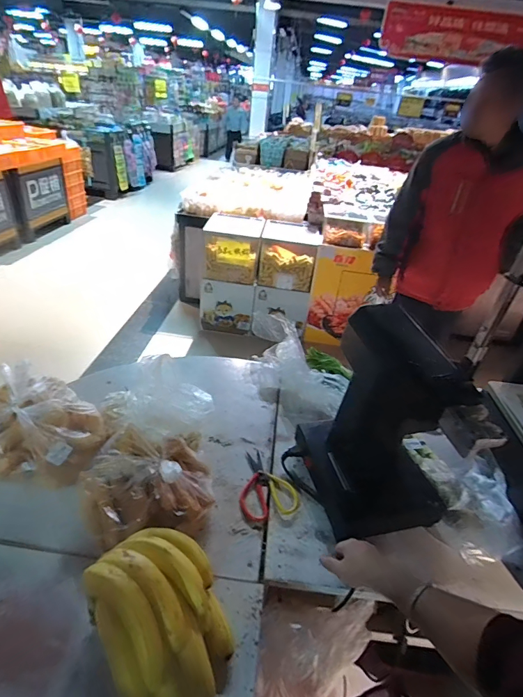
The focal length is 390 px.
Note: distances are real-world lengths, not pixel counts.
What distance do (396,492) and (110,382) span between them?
768 mm

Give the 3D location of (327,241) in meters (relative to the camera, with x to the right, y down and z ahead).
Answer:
(0.439, -0.714, 2.601)

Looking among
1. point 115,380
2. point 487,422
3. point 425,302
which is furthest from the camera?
point 425,302

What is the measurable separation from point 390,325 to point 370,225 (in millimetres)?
2038

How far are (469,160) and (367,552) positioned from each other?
4.221 ft

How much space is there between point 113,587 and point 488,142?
143.8 cm

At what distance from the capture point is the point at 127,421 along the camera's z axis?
0.828 m

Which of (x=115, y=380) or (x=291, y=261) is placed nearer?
(x=115, y=380)

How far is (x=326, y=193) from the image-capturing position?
262.4 cm

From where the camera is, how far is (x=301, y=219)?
8.928 feet

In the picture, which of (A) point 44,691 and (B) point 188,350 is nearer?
(A) point 44,691

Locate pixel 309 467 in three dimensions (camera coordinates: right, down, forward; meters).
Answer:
(0.102, 0.253, 0.828)

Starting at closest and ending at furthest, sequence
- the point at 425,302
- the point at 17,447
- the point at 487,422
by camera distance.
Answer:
1. the point at 487,422
2. the point at 17,447
3. the point at 425,302

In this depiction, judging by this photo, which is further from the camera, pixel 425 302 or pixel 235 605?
pixel 425 302

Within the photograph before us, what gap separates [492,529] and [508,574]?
7.3cm

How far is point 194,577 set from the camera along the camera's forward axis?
0.572 meters

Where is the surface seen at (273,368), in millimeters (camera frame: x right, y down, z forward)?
(32, 55, 1089)

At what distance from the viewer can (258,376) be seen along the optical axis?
1119mm

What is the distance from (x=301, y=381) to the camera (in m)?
1.050

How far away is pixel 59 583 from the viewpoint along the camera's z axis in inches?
24.37

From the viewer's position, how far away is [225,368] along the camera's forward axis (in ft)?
3.719

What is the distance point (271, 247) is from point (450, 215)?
1271 mm

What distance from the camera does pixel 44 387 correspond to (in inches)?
32.21
